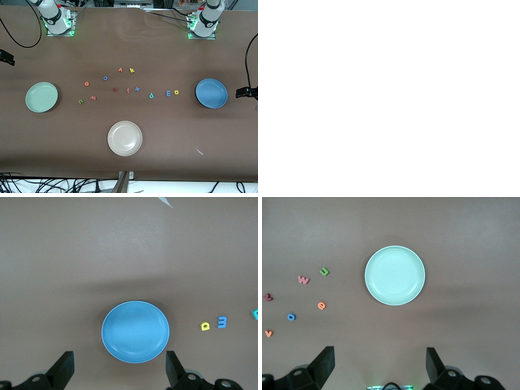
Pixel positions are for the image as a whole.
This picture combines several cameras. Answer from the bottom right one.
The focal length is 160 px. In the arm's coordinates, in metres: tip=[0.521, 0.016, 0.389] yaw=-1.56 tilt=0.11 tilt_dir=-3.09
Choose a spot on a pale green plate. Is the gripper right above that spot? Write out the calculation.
Pale green plate: at (395, 275)
Where the gripper would land: (387, 286)
Gap right in the image ≈ 0.028 m
Gap up in the image ≈ 0.038 m
Image right, in the arm's axes = (cos(yaw), sin(yaw)) = (cos(-1.56), sin(-1.56)) = (0.011, -1.000)
Image up, in the arm's axes = (-sin(yaw), cos(yaw)) = (1.000, 0.011)
Move = gap right × image right + gap up × image up = 0.028 × (0.011, -1.000) + 0.038 × (1.000, 0.011) = (0.038, -0.028) m
New position = tip + move = (0.521, 0.016) + (0.038, -0.028) = (0.559, -0.012) m
Length of the move = √(0.038² + (-0.028)²) = 0.047 m
Lined up (within 0.02 m)? 0.047 ≥ 0.02, so no
